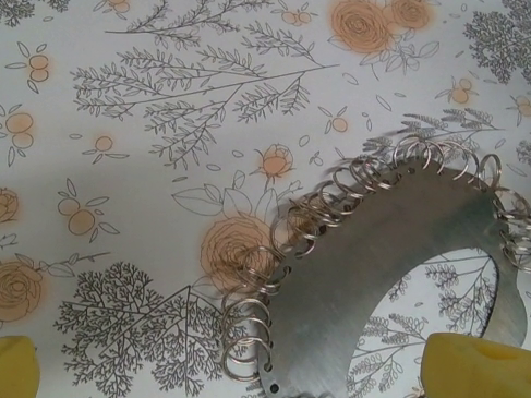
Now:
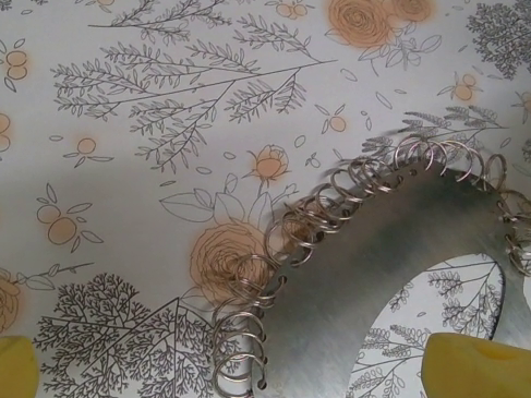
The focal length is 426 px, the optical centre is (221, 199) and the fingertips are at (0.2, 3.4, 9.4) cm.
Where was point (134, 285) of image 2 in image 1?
[148, 273]
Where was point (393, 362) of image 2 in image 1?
[391, 349]
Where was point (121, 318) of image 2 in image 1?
[136, 304]
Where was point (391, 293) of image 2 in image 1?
[390, 284]
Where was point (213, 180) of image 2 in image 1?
[222, 176]
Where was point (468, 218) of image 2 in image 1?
[463, 214]
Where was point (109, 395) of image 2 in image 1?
[125, 375]
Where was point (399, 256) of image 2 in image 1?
[398, 250]
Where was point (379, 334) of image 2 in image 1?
[379, 322]
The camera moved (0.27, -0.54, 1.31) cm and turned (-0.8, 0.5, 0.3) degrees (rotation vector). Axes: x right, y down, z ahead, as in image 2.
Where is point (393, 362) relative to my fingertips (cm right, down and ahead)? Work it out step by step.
In image 1: (391, 349)
Lens distortion: small
Without the rotation = (391, 349) rotated by (0.8, -0.5, -0.3) degrees = (387, 341)
Parallax in y = 341 − 362 = -21 px
Pixels from centre = 341 − 199 = 142 px
Depth = (focal length × move down − pixels from centre × move ahead) / parallax = (426 × (-0.54) − 142 × 1.31) / (-21) = (-230.04 − 186.02) / (-21) = -416.06 / (-21) = 19.8 cm
Right of the camera = (x − centre x) × depth / focal length = (393 − 221) × 19.8 / 426 = 8.0 cm
Down from the camera = (y − centre y) × depth / focal length = (362 − 199) × 19.8 / 426 = 7.6 cm
From the fingertips = (right, down, depth) − fingertips = (8.0, 7.6, 19.8) − (0.2, 3.4, 9.4) = (7.8, 4.2, 10.4) cm
Between the fingers? no
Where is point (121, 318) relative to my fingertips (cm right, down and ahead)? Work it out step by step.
In image 1: (136, 304)
Lens distortion: small
Without the rotation = (136, 304) rotated by (0.8, -0.5, -0.3) degrees = (133, 298)
Parallax in y = 298 − 318 = -20 px
Pixels from centre = 298 − 199 = 99 px
Depth = (focal length × move down − pixels from centre × move ahead) / parallax = (426 × (-0.54) − 99 × 1.31) / (-20) = (-230.04 − 129.69) / (-20) = -359.73 / (-20) = 18.0 cm
Right of the camera = (x − centre x) × depth / focal length = (121 − 221) × 18.0 / 426 = -4.2 cm
Down from the camera = (y − centre y) × depth / focal length = (318 − 199) × 18.0 / 426 = 5.0 cm
From the fingertips = (right, down, depth) − fingertips = (-4.2, 5.0, 18.0) − (0.2, 3.4, 9.4) = (-4.4, 1.6, 8.6) cm
Between the fingers? no
